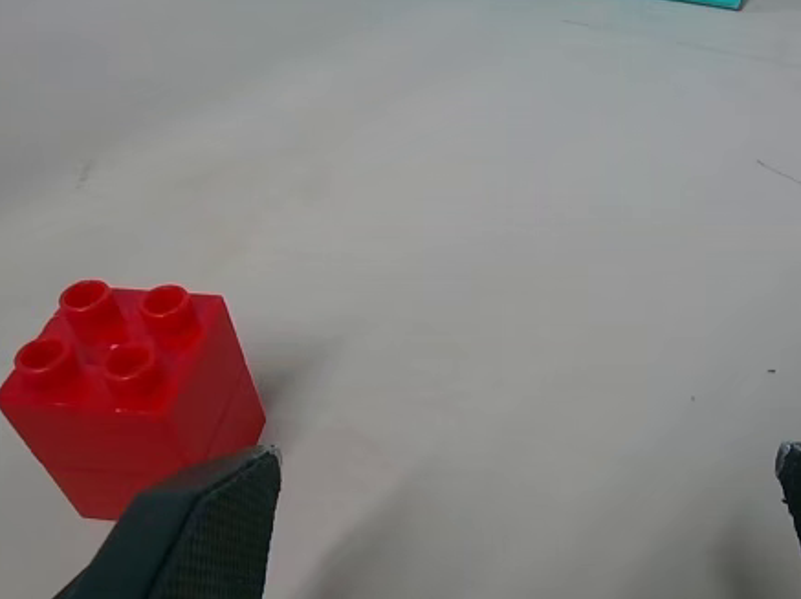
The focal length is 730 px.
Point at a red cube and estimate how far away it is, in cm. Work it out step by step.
Location: (129, 392)
Edges: (24, 439), (233, 326)
Span in the image = sqrt((233 - 24)^2 + (439 - 326)^2) = 238 px
Actual span: about 4.0 cm
Depth = focal length * actual span / span in the image = 730 * 4.0 / 238 = 12.3 cm
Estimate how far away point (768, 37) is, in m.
0.285
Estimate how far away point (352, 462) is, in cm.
14.8
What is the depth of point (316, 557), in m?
0.133
